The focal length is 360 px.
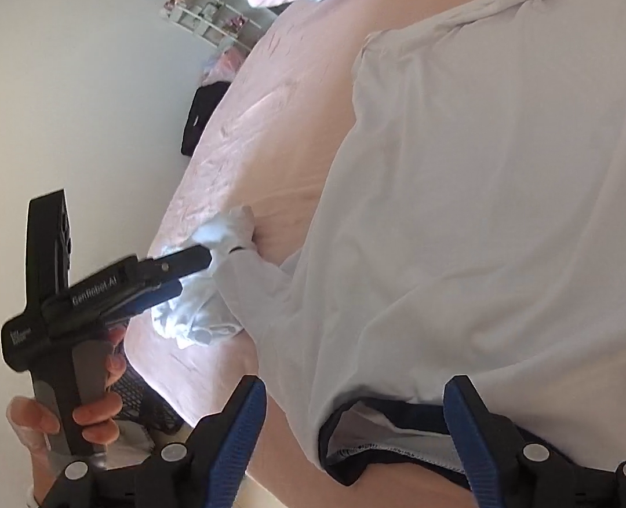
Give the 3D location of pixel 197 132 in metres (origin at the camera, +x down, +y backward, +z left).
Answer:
(-0.771, -2.091, 0.737)

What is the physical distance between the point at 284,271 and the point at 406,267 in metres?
0.142

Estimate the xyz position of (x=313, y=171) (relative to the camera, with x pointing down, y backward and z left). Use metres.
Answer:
(-0.095, -0.404, 0.001)

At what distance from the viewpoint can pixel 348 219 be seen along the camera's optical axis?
0.266m

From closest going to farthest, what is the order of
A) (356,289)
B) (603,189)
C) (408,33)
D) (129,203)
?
(603,189), (356,289), (408,33), (129,203)

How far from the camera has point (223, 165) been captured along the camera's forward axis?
2.424 feet

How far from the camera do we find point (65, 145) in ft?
6.052

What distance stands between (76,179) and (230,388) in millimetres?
2201

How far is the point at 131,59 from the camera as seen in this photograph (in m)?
2.053

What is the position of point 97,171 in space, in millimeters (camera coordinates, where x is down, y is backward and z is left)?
(-553, -1967, 1404)

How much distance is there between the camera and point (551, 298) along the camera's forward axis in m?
0.137

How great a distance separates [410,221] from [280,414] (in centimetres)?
18.4

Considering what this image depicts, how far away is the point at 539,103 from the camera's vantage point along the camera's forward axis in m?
0.191

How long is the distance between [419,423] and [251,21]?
3.019m

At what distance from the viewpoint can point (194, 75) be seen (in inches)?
90.52

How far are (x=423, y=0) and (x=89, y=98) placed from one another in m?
2.369

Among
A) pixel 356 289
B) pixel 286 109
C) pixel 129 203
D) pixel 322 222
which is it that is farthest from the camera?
pixel 129 203

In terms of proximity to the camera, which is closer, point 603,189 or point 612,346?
point 612,346

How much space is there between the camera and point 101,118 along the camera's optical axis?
1.969 meters

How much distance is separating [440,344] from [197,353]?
370mm

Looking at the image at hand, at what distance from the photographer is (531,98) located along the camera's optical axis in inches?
7.77

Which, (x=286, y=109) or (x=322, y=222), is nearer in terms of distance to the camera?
(x=322, y=222)

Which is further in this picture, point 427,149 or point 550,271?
point 427,149
